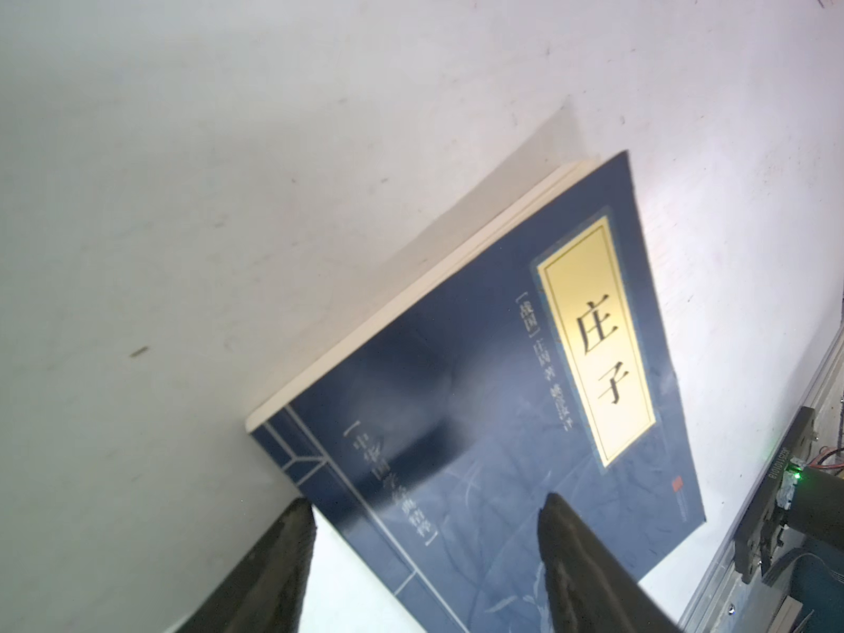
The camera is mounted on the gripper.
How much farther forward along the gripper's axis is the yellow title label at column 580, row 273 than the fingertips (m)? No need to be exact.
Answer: about 0.04m
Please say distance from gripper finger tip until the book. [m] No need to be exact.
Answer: about 0.04m
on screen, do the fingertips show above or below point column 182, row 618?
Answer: above
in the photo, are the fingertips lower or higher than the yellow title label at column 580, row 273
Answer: lower
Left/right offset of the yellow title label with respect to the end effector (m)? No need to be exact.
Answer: 0.05m right
